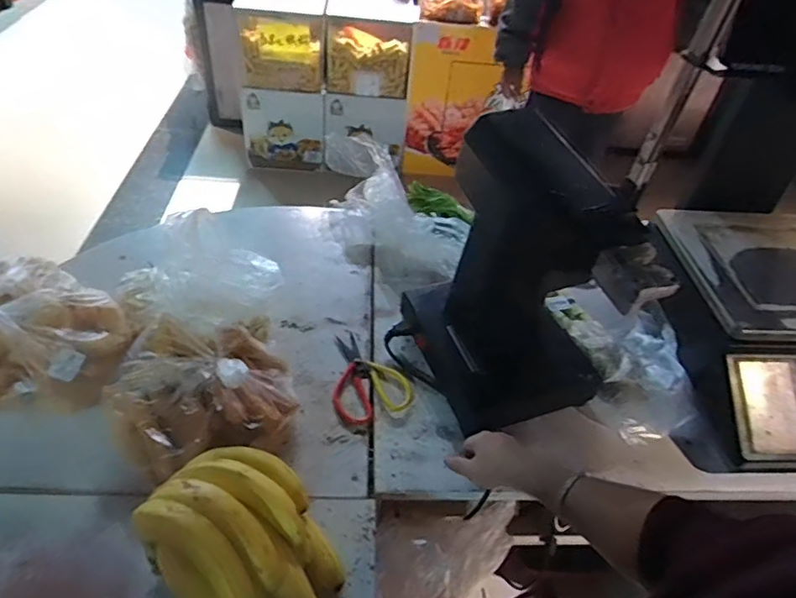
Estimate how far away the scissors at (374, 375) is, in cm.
86.8
